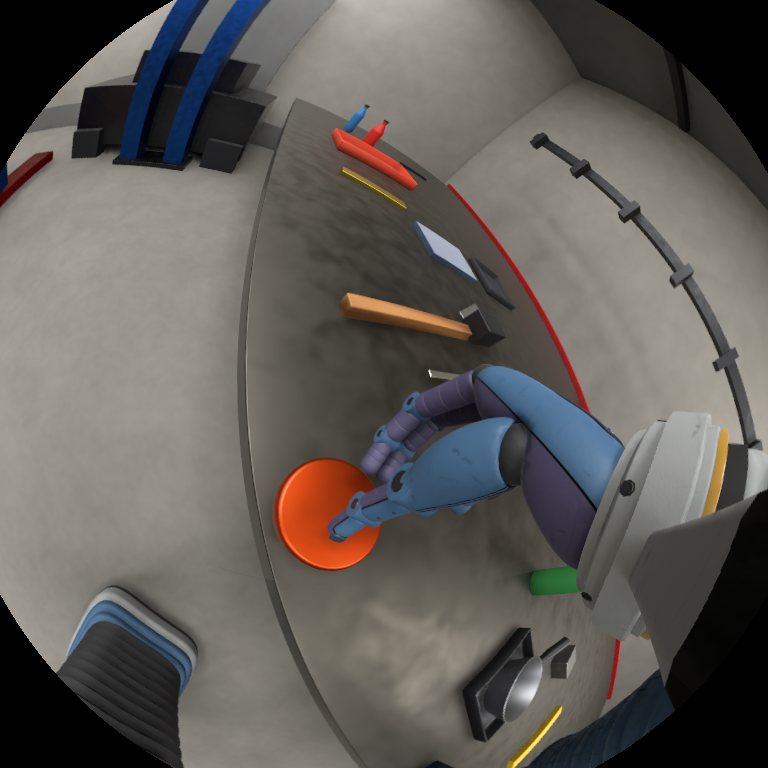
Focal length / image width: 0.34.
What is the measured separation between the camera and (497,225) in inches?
111.63

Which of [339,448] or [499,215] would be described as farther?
[499,215]

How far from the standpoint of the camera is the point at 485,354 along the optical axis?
1.872ft

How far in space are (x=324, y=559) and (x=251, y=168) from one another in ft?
10.674

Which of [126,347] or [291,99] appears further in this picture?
[291,99]

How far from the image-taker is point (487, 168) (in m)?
2.857

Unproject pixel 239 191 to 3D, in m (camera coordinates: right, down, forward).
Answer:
(-1.267, -1.688, 1.634)

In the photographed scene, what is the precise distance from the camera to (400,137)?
264.4 cm

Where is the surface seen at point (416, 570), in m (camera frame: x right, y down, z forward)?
(0.035, 0.200, 0.232)

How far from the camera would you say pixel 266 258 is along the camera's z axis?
28.9cm

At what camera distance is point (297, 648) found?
0.131 m

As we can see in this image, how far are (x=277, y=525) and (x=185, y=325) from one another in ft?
4.338

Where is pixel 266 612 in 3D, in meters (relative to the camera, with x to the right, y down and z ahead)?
(-0.482, 0.938, 0.718)

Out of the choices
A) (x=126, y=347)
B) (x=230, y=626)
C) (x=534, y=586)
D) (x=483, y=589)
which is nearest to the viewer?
(x=483, y=589)

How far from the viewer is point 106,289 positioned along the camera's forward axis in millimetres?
751

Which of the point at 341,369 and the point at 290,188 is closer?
the point at 341,369

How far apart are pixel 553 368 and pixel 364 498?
4.202 feet

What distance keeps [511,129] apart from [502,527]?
505.5 centimetres

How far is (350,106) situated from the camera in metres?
2.060

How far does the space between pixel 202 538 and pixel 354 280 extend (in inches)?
41.84

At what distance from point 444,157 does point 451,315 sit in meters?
4.344

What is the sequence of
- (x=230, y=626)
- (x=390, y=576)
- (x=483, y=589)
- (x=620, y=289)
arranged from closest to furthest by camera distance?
(x=390, y=576) < (x=483, y=589) < (x=230, y=626) < (x=620, y=289)

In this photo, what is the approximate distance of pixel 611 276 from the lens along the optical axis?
1799 mm
